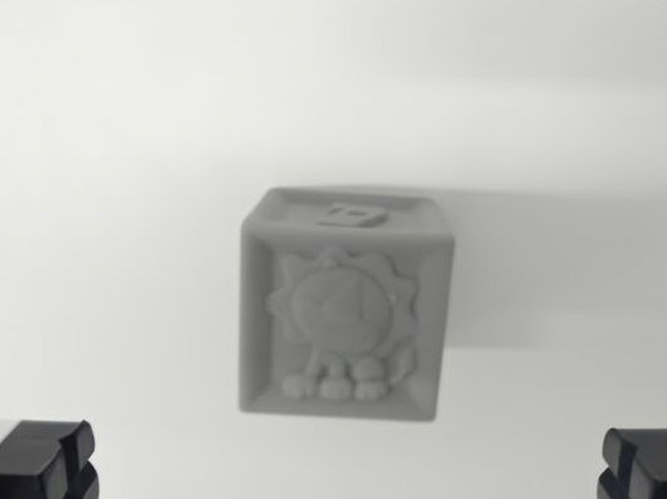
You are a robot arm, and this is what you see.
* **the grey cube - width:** 5.3 cm
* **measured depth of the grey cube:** 16.3 cm
